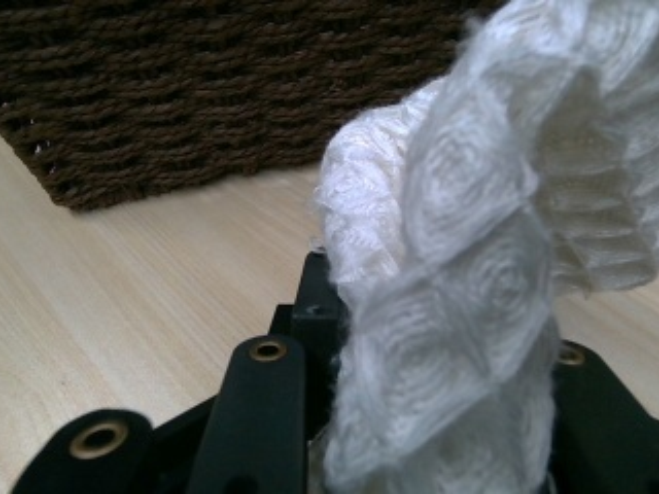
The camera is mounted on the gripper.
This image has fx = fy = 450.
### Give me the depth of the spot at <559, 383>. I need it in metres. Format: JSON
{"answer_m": 0.069}

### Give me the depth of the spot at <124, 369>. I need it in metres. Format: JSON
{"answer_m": 0.169}

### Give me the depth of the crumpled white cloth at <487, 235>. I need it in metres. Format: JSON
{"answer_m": 0.055}

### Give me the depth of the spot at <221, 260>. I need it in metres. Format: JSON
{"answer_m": 0.196}

